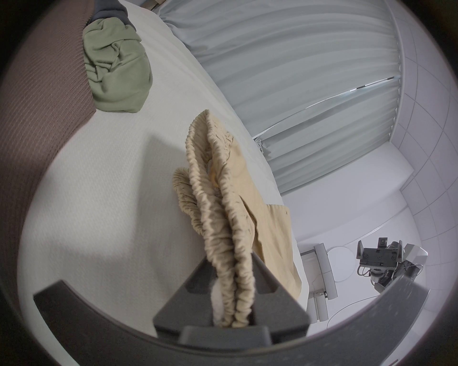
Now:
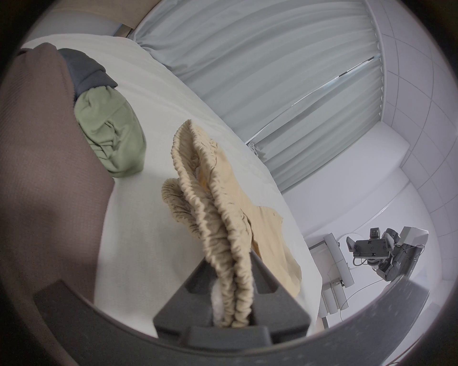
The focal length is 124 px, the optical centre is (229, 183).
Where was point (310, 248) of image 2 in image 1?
[301, 254]
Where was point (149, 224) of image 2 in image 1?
[125, 181]
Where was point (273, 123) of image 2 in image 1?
[284, 122]
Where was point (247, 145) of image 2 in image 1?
[255, 140]
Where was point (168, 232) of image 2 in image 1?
[153, 202]
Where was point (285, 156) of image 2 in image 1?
[289, 158]
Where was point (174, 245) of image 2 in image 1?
[159, 223]
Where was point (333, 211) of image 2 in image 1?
[328, 222]
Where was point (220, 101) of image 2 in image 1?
[234, 90]
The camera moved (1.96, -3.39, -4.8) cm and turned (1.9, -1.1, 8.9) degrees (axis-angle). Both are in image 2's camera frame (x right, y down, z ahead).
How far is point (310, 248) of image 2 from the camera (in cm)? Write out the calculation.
Match in image 1: (301, 254)
Lens distortion: too large to triangulate
Depth by eye ≈ 188.0 cm
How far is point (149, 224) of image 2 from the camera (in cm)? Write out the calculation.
Match in image 1: (125, 181)
Lens distortion: too large to triangulate
Depth by eye ≈ 12.0 cm
